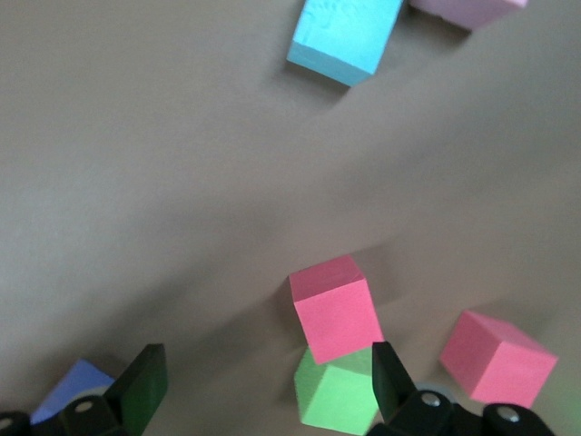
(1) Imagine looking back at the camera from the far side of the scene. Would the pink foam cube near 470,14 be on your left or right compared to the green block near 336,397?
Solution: left
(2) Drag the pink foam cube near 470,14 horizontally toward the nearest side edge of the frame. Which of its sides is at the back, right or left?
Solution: left
